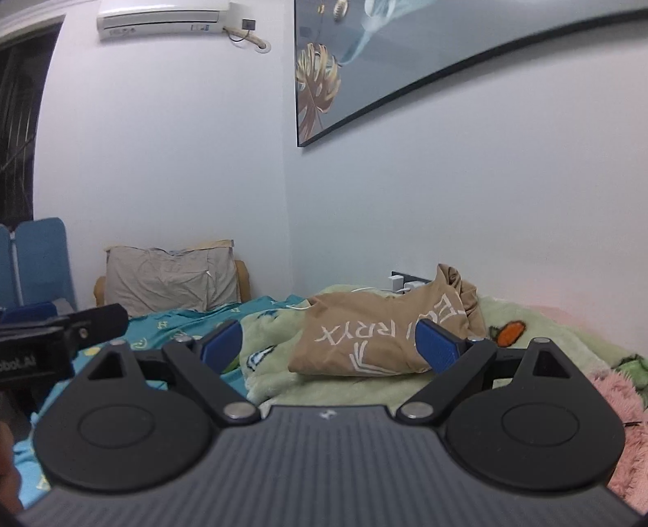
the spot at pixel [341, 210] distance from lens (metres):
1.2
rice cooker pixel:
not in the image
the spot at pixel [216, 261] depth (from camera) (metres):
1.4
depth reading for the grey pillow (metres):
1.3
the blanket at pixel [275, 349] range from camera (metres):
0.6
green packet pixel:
green packet not visible
